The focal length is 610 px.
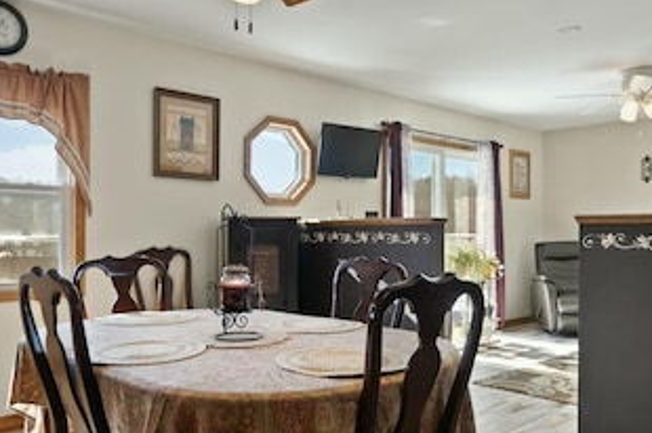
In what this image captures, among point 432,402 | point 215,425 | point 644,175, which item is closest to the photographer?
point 215,425

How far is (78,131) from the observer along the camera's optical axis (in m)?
3.84

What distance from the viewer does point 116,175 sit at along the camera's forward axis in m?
4.07

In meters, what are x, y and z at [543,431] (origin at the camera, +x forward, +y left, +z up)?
(3.42, -1.25, -1.24)

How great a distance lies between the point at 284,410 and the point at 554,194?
285 inches

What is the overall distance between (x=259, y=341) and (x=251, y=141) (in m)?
2.98

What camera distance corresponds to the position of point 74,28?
3.92 m

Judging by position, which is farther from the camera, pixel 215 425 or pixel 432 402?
pixel 432 402

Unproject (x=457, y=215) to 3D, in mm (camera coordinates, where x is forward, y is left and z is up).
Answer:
(7014, -1527, -1)

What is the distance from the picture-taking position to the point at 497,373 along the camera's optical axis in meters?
4.86

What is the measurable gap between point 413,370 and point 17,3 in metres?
3.38

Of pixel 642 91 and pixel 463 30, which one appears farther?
pixel 642 91

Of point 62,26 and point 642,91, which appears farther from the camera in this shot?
point 642,91

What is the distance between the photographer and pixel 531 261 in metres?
7.74

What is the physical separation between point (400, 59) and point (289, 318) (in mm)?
2907

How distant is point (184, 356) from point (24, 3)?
288 centimetres

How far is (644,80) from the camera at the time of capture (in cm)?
496

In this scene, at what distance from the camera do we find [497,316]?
6.90 metres

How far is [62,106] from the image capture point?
12.4 ft

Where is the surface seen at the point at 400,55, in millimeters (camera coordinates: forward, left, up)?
(4731, -581, 1218)

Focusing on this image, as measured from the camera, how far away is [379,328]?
1.39 meters

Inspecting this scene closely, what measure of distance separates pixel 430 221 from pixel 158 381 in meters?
3.26

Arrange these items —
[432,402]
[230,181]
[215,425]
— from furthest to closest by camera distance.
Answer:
[230,181]
[432,402]
[215,425]
